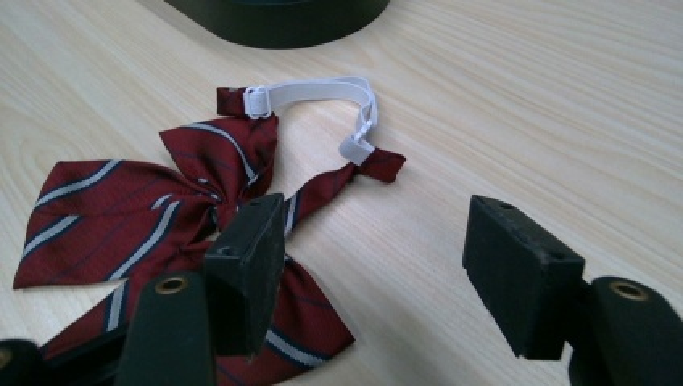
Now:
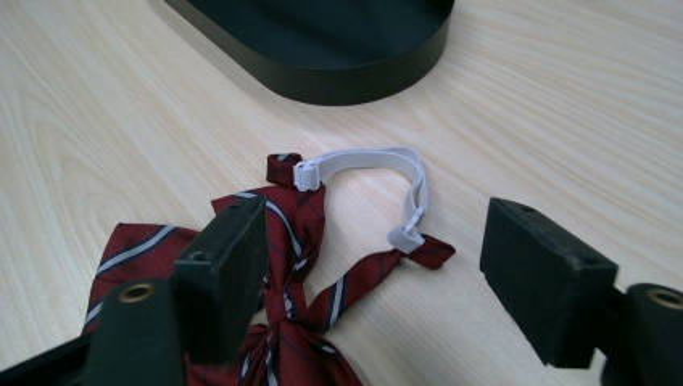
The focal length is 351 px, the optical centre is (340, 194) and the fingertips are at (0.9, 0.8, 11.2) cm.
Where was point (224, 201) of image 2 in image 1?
[173, 131]
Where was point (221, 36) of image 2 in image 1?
out of view
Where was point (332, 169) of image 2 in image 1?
[284, 100]
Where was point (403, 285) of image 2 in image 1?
[357, 199]
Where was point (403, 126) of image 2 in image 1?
[353, 63]
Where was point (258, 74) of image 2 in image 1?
[206, 22]
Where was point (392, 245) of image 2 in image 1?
[343, 158]
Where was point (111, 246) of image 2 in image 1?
[50, 182]
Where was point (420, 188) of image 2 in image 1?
[370, 108]
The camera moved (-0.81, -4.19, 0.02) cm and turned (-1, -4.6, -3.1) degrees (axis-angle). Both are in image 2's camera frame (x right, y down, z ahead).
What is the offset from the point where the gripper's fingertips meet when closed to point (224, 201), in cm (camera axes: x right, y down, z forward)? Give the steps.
Match in image 1: (173, 131)
Lens distortion: small
Corrected for the turn = (173, 131) rotated by (1, 4.6, 3.1) degrees = (209, 119)
Disparity in y = 119 − 201 = -82 px
Pixels from centre = 119 − 194 = -75 px
Depth = (focal length × move down − pixels from centre × move ahead) / disparity = (351 × (-4.19) − (-75) × 0.02) / (-82) = (-1470.69 − (-1.5)) / (-82) = -1469.19 / (-82) = 17.9 cm
Right of the camera = (x − centre x) × depth / focal length = (224 − 340) × 17.9 / 351 = -5.9 cm
Down from the camera = (y − centre y) × depth / focal length = (201 − 194) × 17.9 / 351 = 0.4 cm
From the fingertips = (right, down, depth) − fingertips = (-5.9, 0.4, 17.9) − (0.9, 0.8, 11.2) = (-6.8, -0.4, 6.7) cm
Is that point where the fingertips would close? no
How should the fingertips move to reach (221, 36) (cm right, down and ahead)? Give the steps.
Match in image 1: out of view, so can't triangulate
Depth by eye ≈ 23.7 cm
Right of the camera = (x − centre x) × depth / focal length = (221 − 340) × 23.7 / 351 = -8.0 cm
Down from the camera = (y − centre y) × depth / focal length = (36 − 194) × 23.7 / 351 = -10.7 cm
From the fingertips = (right, down, depth) − fingertips = (-8.0, -10.7, 23.7) − (0.9, 0.8, 11.2) = (-8.9, -11.5, 12.5) cm
Is that point where the fingertips would close? no
